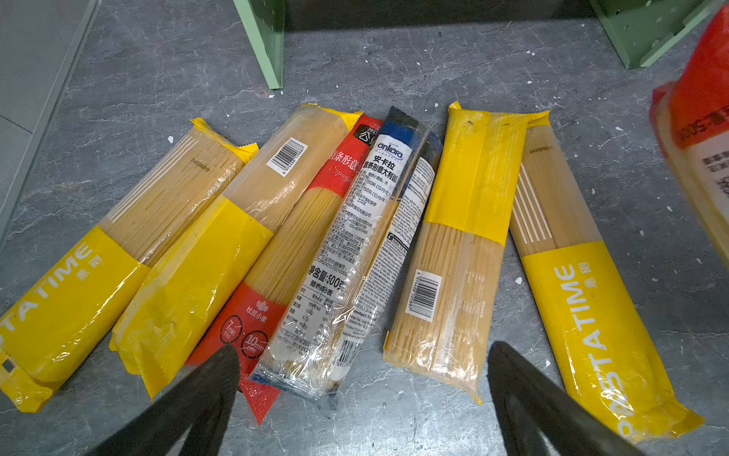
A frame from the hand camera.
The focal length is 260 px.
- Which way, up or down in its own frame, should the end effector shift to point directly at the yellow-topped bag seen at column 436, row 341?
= down
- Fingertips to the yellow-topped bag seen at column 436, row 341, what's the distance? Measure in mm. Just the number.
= 146
